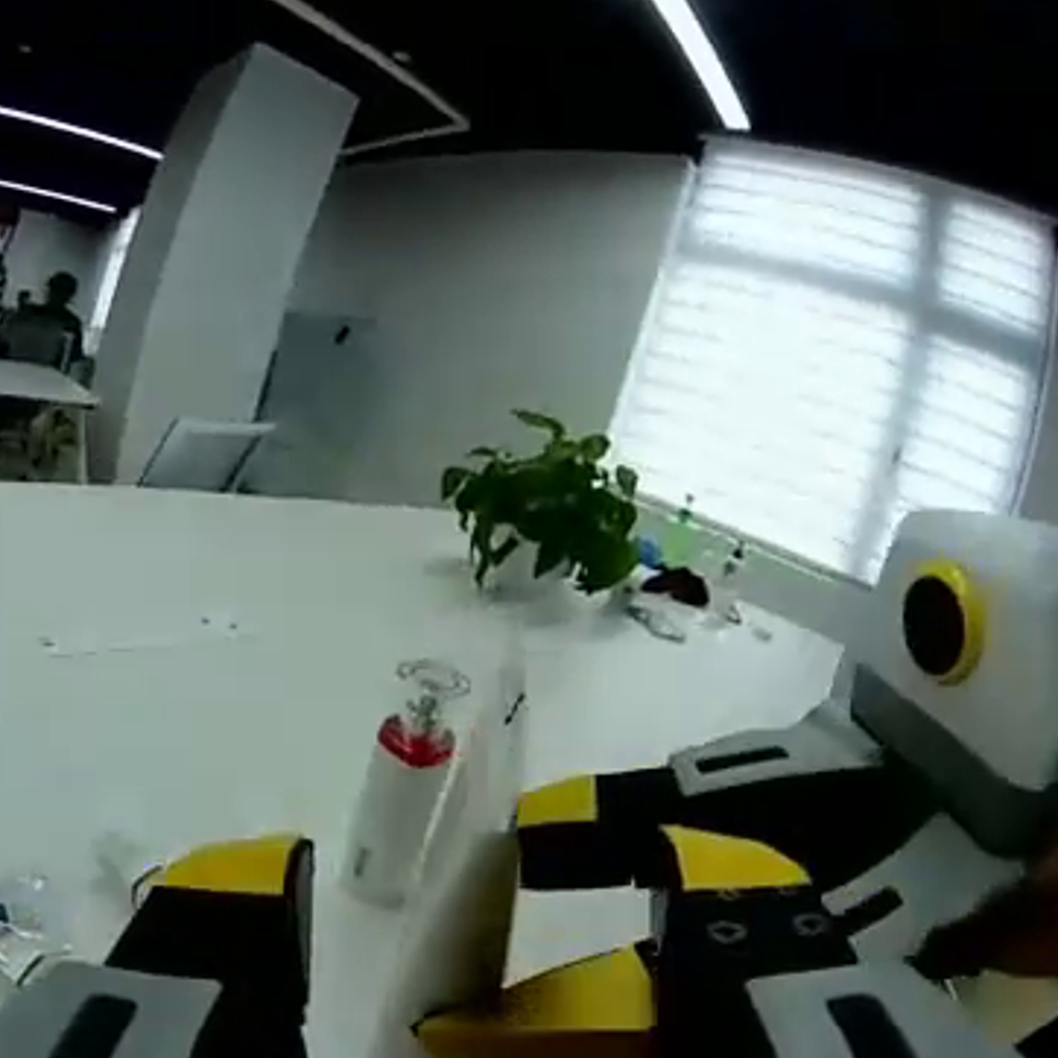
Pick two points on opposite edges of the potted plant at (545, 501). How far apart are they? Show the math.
Actual size ≈ 36.0 cm
Edges: (448, 501), (632, 501)
Size in the image = 632 - 448 = 184 px
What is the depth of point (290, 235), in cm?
277.8
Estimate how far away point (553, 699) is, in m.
0.768
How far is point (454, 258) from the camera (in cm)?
311.8
